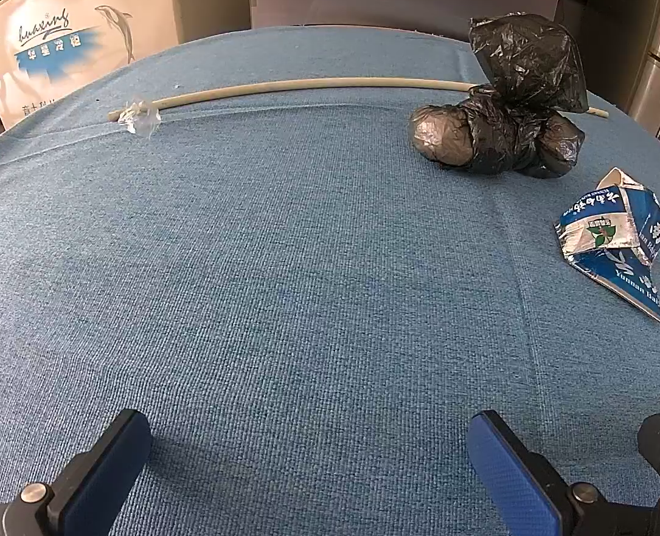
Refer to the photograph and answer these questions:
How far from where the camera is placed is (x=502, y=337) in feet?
0.436

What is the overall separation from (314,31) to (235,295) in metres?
0.477

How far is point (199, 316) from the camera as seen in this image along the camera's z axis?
0.435 ft

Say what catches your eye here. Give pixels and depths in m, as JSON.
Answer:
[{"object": "long pale stick", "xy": [307, 83], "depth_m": 0.282}, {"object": "chest freezer", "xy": [64, 36], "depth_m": 0.736}]

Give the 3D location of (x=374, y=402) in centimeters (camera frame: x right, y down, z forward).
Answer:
(1.5, 4.3, 11.4)

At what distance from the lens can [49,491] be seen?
0.169 ft

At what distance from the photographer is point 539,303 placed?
5.70 inches

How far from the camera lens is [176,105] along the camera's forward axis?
0.262 meters

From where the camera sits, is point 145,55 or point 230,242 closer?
point 230,242

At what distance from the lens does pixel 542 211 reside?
0.191 meters

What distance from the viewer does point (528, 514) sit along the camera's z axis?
0.201 ft

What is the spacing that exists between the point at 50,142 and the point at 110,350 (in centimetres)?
24.1

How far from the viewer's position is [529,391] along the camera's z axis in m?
0.118

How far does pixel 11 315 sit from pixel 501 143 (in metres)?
0.268

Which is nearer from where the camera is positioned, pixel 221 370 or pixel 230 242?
pixel 221 370

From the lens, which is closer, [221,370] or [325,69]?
[221,370]

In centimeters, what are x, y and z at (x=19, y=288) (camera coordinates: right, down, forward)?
(-15.2, 0.6, 13.6)

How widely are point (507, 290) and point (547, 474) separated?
0.311ft
